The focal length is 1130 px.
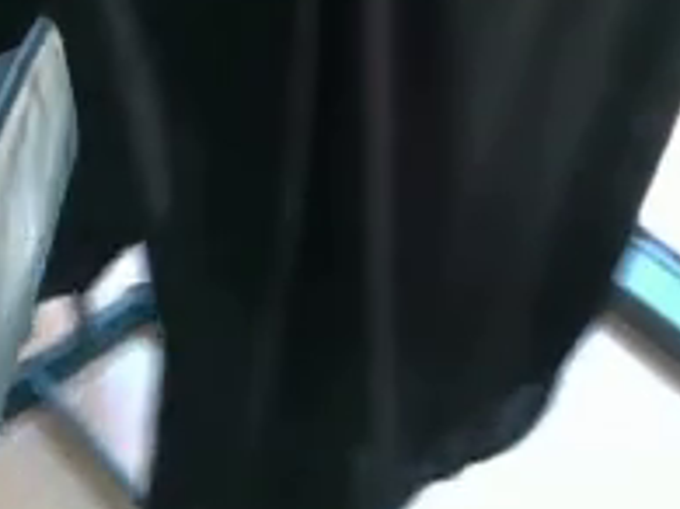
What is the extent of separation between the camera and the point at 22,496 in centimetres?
128.7

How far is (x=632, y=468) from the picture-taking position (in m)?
1.274

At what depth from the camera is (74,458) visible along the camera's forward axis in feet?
4.315

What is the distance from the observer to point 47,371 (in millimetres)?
1373

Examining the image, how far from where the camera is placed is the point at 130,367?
54.42 inches

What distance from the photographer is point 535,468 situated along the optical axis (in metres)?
1.278
